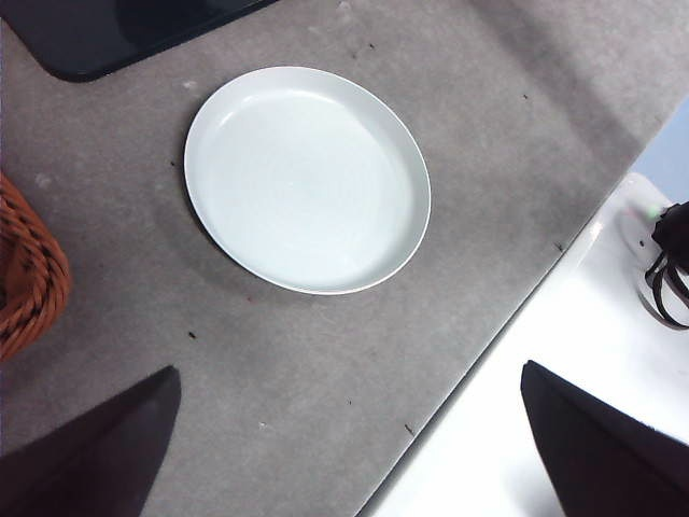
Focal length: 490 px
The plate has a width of 18.7 centimetres.
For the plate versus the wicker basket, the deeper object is the plate.
